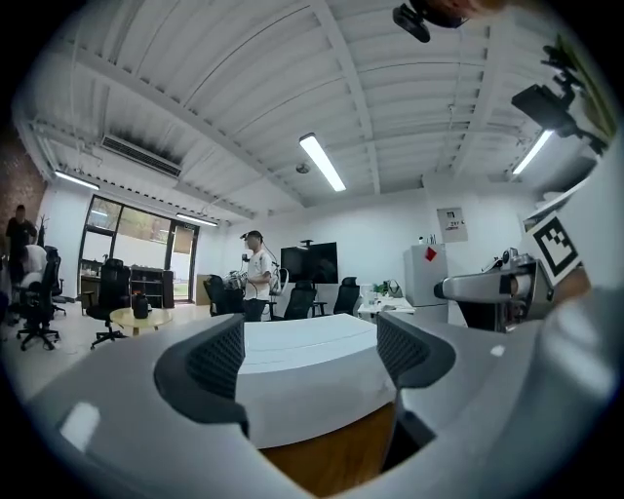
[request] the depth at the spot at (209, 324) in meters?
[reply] roughly 0.057 meters
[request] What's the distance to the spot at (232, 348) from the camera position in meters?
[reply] roughly 0.060 meters
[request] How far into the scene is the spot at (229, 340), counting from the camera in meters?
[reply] roughly 0.059 meters
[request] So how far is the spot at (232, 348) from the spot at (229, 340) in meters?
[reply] roughly 0.006 meters
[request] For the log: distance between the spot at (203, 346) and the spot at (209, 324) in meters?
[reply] roughly 0.016 meters
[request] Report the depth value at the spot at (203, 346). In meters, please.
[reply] roughly 0.043 meters
